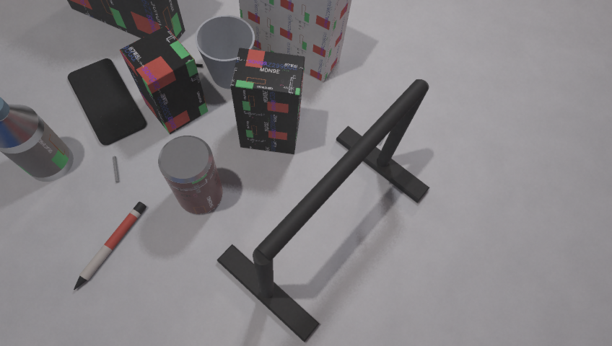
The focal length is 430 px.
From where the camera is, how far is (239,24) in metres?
0.681

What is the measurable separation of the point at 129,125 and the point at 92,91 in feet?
0.297

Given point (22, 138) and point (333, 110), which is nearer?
point (22, 138)

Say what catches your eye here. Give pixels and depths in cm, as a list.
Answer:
- marker (110,244): 59.3 cm
- can (191,174): 52.5 cm
- phone (106,101): 69.0 cm
- cup (223,45): 72.0 cm

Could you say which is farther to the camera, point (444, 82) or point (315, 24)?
point (444, 82)

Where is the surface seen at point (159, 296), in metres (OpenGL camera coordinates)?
(-0.195, -0.165, -0.581)

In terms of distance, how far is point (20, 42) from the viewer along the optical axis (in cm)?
73.8

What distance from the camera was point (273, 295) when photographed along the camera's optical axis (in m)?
0.579

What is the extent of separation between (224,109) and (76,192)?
0.822 feet

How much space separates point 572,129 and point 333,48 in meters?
0.428

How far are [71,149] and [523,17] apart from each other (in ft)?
2.741

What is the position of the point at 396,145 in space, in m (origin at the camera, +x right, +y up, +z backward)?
(0.126, 0.039, -0.605)

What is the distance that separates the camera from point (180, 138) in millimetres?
544

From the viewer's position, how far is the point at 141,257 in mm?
601

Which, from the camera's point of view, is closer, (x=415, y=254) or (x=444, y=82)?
(x=415, y=254)

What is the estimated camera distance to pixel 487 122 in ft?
2.390

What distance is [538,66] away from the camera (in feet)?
2.578

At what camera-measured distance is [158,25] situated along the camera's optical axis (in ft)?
2.291
